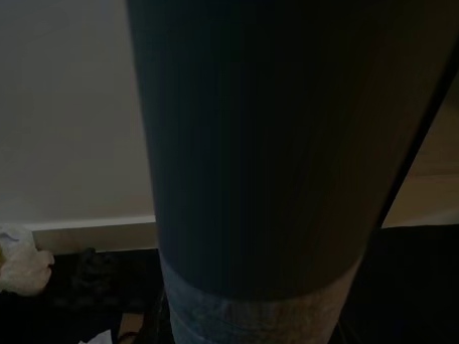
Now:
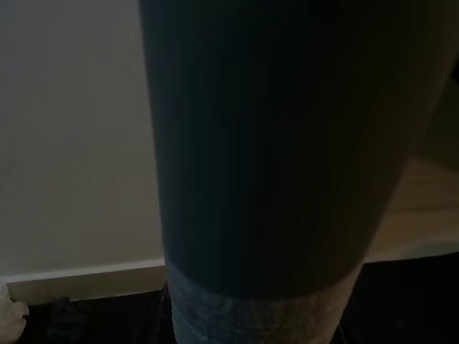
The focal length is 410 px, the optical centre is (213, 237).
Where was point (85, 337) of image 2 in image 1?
[111, 289]
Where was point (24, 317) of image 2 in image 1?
[49, 266]
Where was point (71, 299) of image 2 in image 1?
[97, 250]
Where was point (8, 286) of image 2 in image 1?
[33, 234]
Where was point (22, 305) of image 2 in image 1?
[47, 254]
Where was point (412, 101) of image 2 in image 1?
on the gripper
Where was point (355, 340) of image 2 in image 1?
on the gripper
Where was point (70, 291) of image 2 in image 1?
[97, 241]
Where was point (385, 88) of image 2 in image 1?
on the gripper
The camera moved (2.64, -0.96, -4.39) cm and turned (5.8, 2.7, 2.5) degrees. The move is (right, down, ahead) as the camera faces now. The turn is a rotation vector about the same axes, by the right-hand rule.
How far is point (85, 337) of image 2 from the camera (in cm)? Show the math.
Match in image 1: (111, 289)
Lens distortion: small
With the camera's turn undone = (111, 289) rotated by (-5.8, -2.7, -2.5) degrees = (91, 338)
Disparity in x = 91 - 85 = 6 px, too small to triangulate
Depth by eye ≈ 79.7 cm
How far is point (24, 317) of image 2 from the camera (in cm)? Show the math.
Match in image 1: (49, 266)
Lens distortion: small
With the camera's turn undone = (49, 266) rotated by (-5.8, -2.7, -2.5) degrees = (26, 317)
Disparity in x = 26 - 24 = 2 px, too small to triangulate
Depth by eye ≈ 84.0 cm
